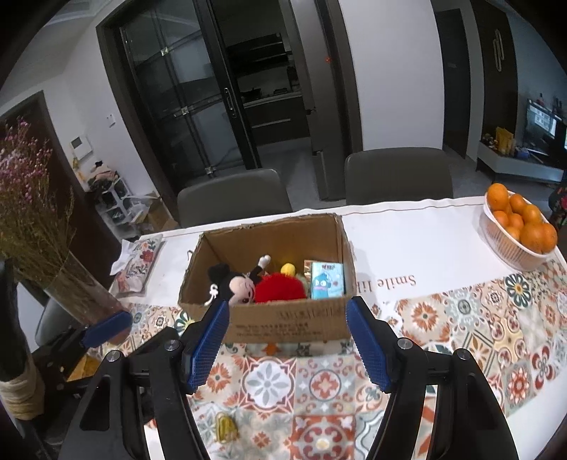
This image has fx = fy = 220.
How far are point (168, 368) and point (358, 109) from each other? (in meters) around 1.35 meters
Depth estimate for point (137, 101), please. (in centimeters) around 106 centimeters
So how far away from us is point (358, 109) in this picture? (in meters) around 1.03 meters
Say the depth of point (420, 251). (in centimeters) around 41 centimeters
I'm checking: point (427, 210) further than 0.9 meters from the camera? no
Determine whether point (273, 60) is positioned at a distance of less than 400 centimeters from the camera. yes
